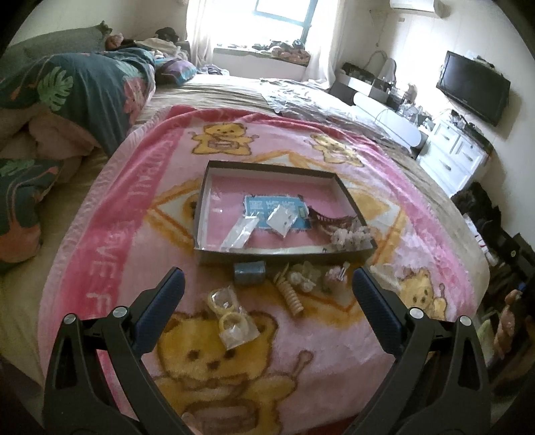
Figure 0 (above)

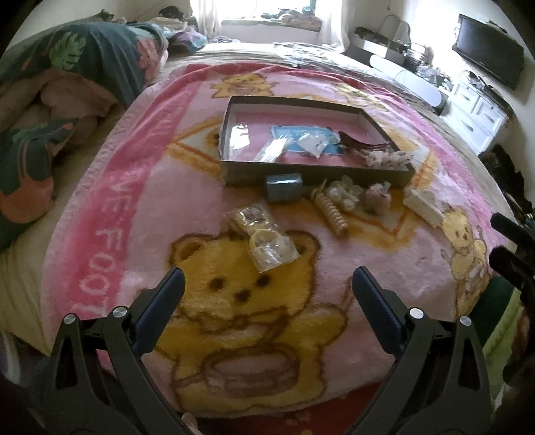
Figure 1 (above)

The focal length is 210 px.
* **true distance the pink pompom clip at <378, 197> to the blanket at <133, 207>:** 0.31 m
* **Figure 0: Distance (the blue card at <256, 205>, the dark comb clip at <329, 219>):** 0.14 m
